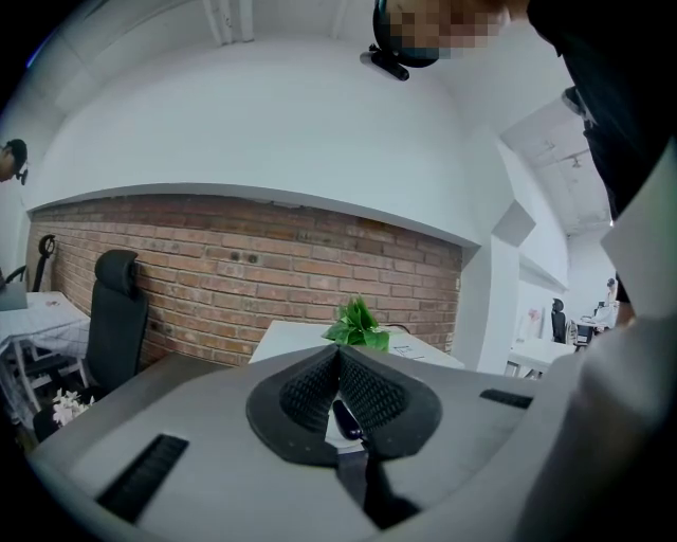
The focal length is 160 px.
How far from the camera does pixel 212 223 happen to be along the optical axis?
531mm

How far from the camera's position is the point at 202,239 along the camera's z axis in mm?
521

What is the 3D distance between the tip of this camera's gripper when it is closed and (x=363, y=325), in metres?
0.238

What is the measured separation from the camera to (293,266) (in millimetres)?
602

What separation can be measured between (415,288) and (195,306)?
0.968 meters

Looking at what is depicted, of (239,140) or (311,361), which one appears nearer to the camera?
(311,361)

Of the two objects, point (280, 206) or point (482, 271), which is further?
point (482, 271)

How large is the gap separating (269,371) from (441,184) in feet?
2.903

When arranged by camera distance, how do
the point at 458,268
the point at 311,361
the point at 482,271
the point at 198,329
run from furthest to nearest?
the point at 458,268 → the point at 482,271 → the point at 198,329 → the point at 311,361

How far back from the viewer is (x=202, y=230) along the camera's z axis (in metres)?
0.521

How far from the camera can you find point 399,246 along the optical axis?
2.332 ft

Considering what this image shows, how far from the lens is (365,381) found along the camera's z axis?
78 millimetres

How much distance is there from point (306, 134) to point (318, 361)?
701 mm

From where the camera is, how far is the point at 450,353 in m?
0.765

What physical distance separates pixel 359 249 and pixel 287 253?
0.294 meters

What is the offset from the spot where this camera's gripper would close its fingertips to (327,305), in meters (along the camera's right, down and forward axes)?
(-0.054, 0.090, 0.515)

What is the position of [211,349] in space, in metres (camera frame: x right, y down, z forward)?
(-0.517, 0.326, 0.504)

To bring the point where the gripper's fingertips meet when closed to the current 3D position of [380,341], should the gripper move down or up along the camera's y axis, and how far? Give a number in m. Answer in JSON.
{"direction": "down", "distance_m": 0.093}

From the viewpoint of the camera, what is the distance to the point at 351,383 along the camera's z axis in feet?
0.290

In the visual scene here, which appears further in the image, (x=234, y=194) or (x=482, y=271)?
(x=482, y=271)

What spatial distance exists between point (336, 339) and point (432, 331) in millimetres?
645

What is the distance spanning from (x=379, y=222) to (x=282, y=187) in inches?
16.85

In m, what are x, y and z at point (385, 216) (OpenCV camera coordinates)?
(0.179, -0.205, 0.584)

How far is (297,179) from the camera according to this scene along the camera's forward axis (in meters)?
0.480

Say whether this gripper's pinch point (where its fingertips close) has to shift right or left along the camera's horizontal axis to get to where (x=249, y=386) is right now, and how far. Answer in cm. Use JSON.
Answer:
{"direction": "left", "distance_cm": 4.8}

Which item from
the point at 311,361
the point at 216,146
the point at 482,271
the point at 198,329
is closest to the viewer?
the point at 311,361

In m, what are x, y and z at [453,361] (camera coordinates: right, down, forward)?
(0.253, 0.204, 0.281)
